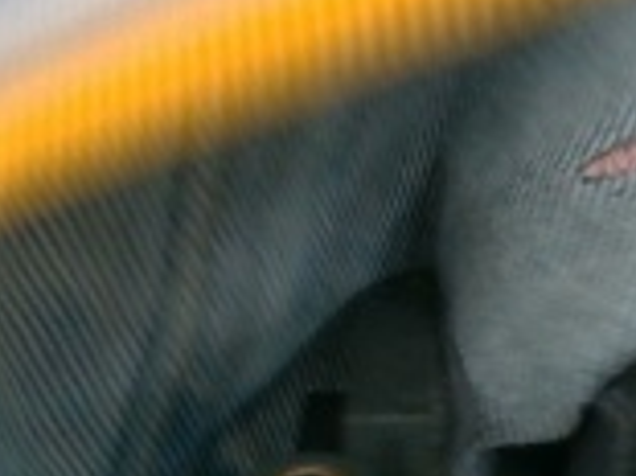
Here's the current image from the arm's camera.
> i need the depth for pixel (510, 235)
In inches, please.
about 3.2 inches
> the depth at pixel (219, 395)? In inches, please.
about 3.8 inches
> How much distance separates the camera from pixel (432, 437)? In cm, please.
about 7.5 centimetres
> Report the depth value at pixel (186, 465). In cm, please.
about 9.5 centimetres
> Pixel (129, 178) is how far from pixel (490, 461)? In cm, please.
about 4.6 centimetres
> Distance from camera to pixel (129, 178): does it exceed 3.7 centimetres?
yes
